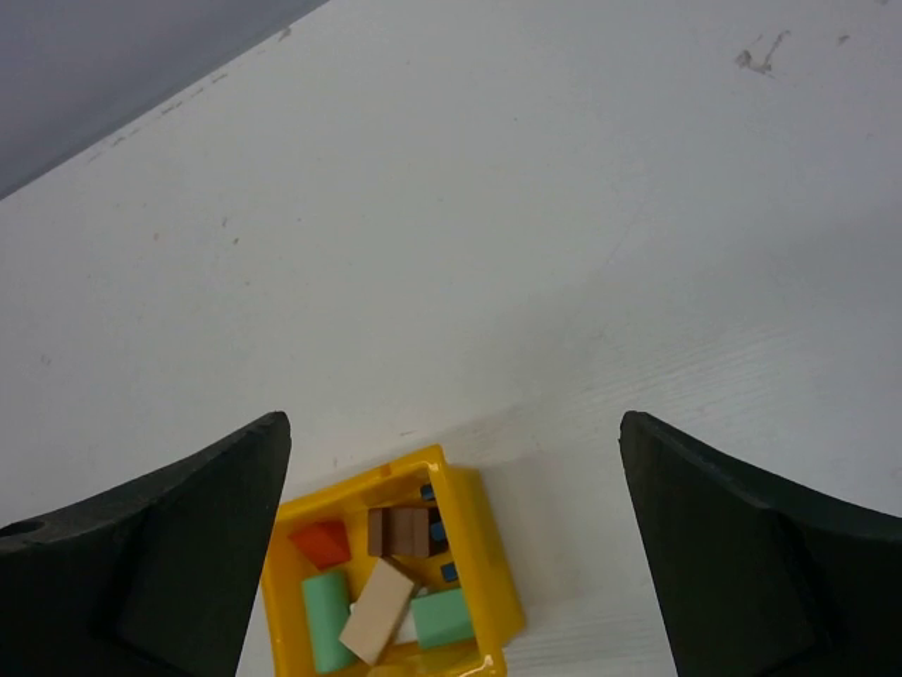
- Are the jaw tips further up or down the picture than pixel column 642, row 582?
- up
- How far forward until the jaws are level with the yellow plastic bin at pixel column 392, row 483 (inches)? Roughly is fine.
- 3 inches
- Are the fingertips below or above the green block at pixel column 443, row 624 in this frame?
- above
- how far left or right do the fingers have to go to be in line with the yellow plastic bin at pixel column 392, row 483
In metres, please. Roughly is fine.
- 0.04 metres to the left
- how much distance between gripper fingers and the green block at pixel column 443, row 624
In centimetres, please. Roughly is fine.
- 23 centimetres
